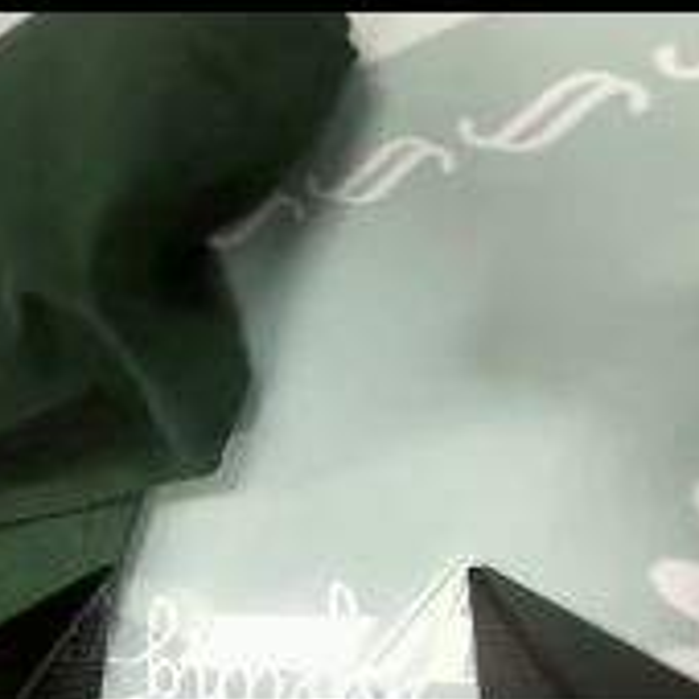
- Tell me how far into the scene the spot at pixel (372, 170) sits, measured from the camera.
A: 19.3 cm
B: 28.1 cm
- A: 19.3 cm
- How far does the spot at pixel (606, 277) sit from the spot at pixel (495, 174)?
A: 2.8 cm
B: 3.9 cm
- A: 2.8 cm
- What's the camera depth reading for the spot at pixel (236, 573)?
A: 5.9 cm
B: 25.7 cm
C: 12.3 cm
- B: 25.7 cm
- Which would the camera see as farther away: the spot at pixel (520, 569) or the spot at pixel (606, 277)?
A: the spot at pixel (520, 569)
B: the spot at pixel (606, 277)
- A: the spot at pixel (520, 569)
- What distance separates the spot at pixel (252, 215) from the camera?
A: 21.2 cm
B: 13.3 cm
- A: 21.2 cm
